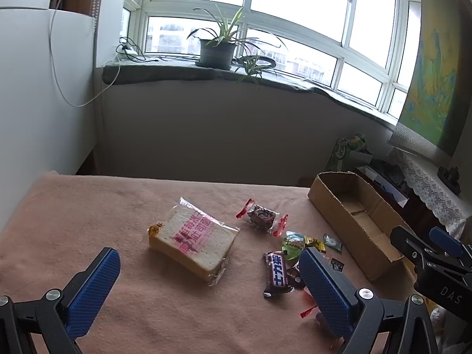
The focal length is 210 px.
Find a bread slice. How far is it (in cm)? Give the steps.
Pixel: (190, 237)
Edges: (158, 223), (226, 257)
Apparent size = √((226 − 158)² + (257 − 223)²) = 76 px
True size ≈ 10.6 cm
Depth = focal length × true size ÷ apparent size = 210 × 10.6 ÷ 76 = 29.3 cm
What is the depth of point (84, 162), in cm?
78.8
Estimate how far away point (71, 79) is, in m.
0.477
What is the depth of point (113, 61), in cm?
67.8
